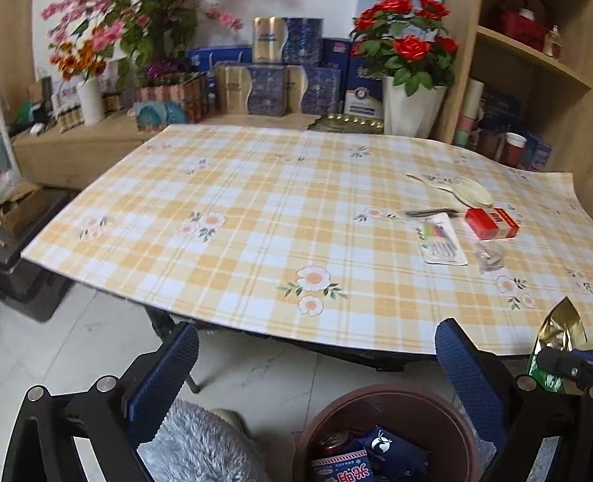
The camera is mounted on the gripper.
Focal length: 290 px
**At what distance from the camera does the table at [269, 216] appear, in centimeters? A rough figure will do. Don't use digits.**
forty-two centimetres

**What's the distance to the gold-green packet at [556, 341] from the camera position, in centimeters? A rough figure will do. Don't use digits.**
fifteen centimetres

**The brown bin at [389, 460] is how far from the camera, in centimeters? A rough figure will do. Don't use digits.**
thirty-eight centimetres

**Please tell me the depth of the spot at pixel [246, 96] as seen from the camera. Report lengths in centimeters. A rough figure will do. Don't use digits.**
eighty-five centimetres

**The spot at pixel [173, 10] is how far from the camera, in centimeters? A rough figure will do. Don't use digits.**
seventy-four centimetres

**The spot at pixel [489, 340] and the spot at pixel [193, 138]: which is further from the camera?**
the spot at pixel [193, 138]

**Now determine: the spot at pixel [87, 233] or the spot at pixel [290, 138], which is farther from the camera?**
the spot at pixel [290, 138]

